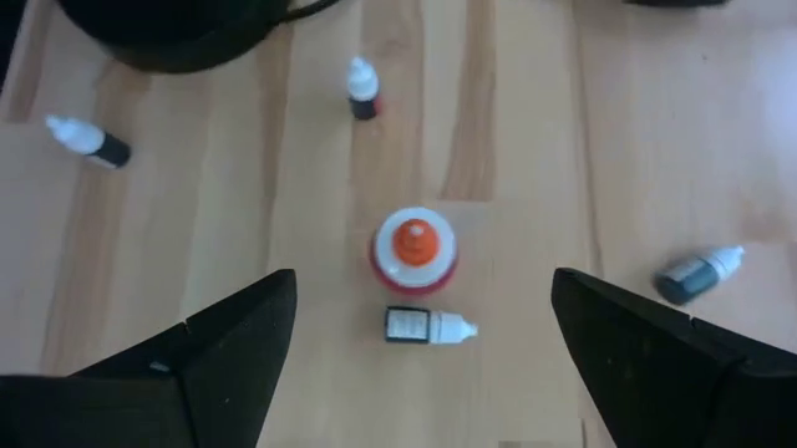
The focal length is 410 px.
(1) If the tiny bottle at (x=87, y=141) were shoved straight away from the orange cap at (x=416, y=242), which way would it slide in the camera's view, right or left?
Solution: left
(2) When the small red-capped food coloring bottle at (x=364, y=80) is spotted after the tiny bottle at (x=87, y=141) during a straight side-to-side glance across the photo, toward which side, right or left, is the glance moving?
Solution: right
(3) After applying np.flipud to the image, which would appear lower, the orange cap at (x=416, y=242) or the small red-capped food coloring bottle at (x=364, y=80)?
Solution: the small red-capped food coloring bottle
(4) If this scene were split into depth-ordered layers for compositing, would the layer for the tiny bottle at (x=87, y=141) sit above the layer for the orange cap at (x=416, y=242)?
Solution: no
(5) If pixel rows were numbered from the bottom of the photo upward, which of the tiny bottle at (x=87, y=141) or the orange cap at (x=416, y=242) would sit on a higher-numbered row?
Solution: the tiny bottle
